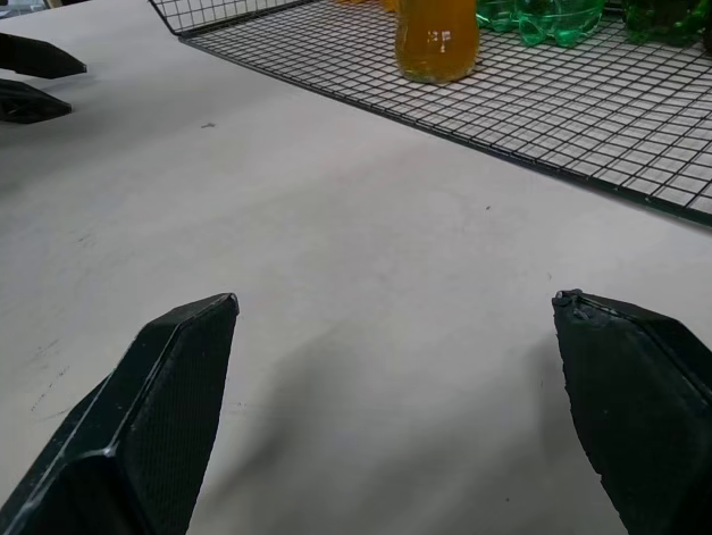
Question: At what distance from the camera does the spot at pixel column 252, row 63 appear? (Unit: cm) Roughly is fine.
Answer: 35 centimetres or so.

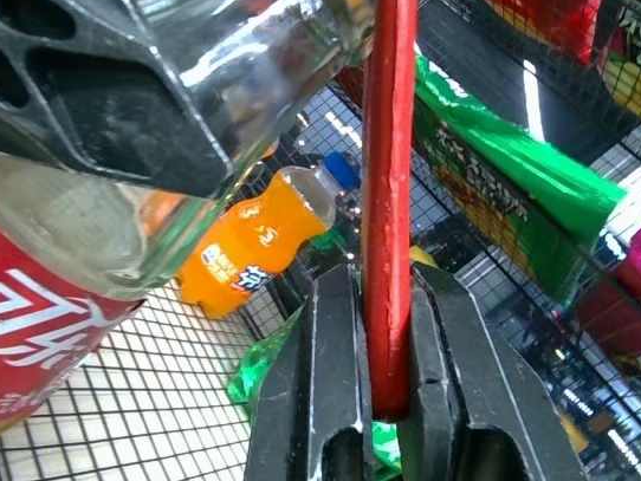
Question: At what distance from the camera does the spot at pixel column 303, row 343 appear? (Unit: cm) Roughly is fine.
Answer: 7 centimetres or so.

